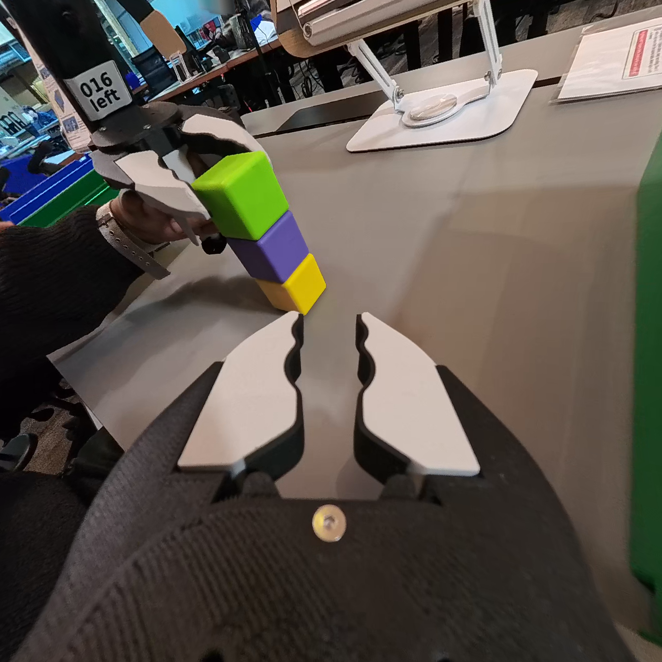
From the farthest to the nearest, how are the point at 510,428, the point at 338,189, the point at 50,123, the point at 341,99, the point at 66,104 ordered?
the point at 50,123 > the point at 66,104 > the point at 341,99 > the point at 338,189 > the point at 510,428

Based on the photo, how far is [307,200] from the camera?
1.274 ft

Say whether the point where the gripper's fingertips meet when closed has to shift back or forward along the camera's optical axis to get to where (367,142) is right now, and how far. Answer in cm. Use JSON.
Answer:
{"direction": "forward", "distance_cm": 27.3}

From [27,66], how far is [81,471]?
744.4cm

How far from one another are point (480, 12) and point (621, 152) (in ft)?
0.613

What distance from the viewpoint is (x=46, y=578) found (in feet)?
0.553

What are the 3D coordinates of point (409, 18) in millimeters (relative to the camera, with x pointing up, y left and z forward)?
(308, -77, 273)

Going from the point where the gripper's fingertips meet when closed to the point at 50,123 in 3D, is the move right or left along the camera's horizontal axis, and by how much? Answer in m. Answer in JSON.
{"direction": "left", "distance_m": 4.328}

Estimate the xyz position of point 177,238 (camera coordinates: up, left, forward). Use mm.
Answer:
(101, 168, 304)

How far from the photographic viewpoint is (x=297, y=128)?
0.580 m

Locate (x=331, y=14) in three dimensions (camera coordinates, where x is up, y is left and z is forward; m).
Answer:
(0.331, 0.000, 0.290)

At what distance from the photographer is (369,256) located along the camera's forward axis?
27.9 cm

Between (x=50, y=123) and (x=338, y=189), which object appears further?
(x=50, y=123)

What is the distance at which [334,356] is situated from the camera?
0.225 m

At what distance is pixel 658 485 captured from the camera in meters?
0.114

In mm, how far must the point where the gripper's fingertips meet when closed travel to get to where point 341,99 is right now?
653

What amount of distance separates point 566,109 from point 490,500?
0.432 m

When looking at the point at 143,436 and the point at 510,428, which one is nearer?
the point at 143,436

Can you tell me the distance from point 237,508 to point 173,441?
1.08 inches

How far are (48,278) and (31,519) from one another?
0.222m

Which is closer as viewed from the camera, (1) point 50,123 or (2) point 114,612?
(2) point 114,612

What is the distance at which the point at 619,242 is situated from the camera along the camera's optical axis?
19.5 centimetres

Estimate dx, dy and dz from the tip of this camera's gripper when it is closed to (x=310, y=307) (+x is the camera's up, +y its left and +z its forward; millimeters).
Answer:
(15, 19, 115)

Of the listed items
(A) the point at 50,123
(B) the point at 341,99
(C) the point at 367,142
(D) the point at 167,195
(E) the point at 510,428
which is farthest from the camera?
(A) the point at 50,123

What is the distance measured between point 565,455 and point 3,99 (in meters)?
7.676

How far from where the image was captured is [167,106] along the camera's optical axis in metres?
0.232

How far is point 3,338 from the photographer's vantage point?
0.934 feet
